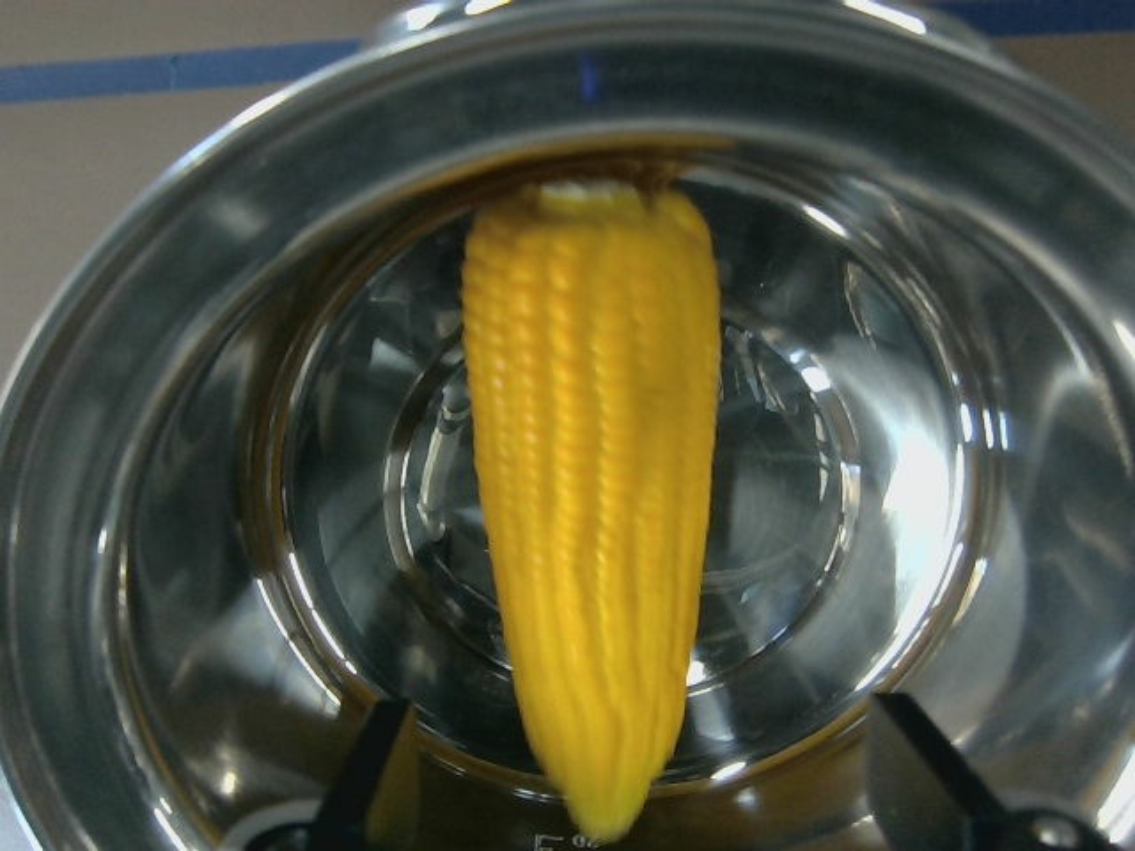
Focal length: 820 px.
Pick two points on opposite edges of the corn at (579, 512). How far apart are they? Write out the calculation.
Actual size ≈ 4.9 cm
Endpoints: (485, 512), (708, 512)
Size in the image = 708 - 485 = 223 px
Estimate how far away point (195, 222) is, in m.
0.120
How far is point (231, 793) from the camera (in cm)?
18.4
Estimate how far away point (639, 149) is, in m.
0.144
